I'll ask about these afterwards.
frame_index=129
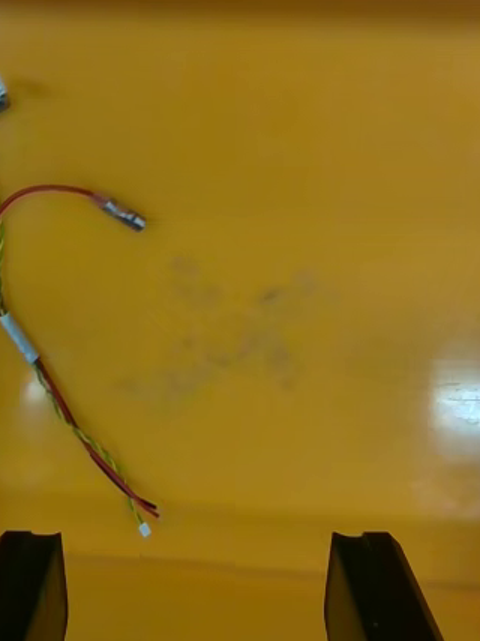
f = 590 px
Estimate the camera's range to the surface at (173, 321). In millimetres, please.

~238 mm.

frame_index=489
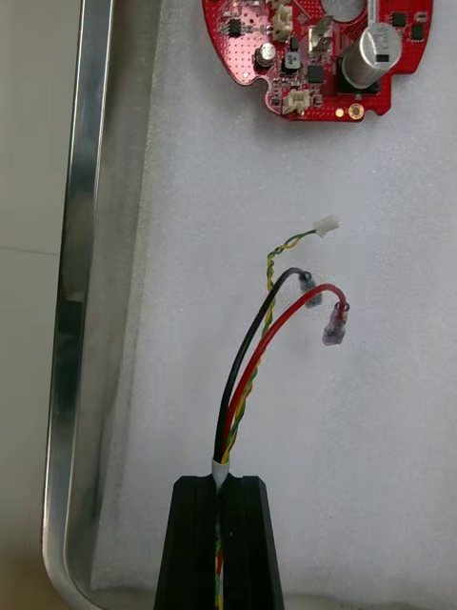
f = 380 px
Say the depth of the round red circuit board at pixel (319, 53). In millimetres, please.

~143 mm.

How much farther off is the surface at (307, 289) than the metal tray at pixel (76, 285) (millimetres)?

~21 mm.

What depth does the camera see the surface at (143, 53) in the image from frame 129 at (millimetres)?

~186 mm.

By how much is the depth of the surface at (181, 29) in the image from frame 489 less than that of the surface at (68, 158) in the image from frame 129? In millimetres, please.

52 mm.

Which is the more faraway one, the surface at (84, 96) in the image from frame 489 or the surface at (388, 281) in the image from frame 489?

The surface at (388, 281) in the image from frame 489.

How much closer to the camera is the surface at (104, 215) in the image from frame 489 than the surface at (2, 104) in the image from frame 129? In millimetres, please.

49 mm.

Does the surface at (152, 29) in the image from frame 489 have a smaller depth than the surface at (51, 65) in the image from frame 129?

Yes.

